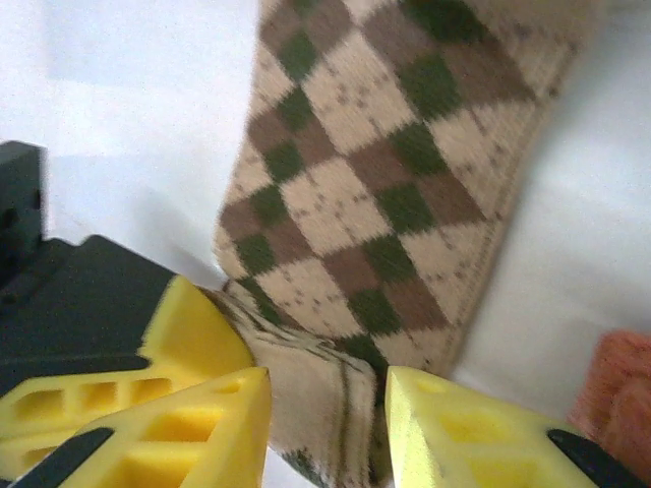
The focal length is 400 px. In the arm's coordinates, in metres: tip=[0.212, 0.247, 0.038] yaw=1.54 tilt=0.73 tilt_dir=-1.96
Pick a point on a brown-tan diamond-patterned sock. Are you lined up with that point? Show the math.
Brown-tan diamond-patterned sock: at (399, 111)
Spot straight below the gripper: (369, 359)
Gap right in the image: about 0.004 m
Gap up in the image: about 0.063 m
Image right, in the arm's axes = (cos(yaw), sin(yaw)) = (cos(1.54), sin(1.54)) = (0.031, 1.000)
Image up, in the arm's axes = (-sin(yaw), cos(yaw)) = (-1.000, 0.031)
Move = gap right * image right + gap up * image up = 0.004 * (0.031, 1.000) + 0.063 * (-1.000, 0.031) = (-0.063, 0.006) m
New position = tip + move = (0.212, 0.247) + (-0.063, 0.006) = (0.149, 0.253) m
Distance to move = sqrt((-0.063)^2 + 0.006^2) = 0.063 m
Lined up (within 0.02 m)? 0.063 >= 0.02, so no
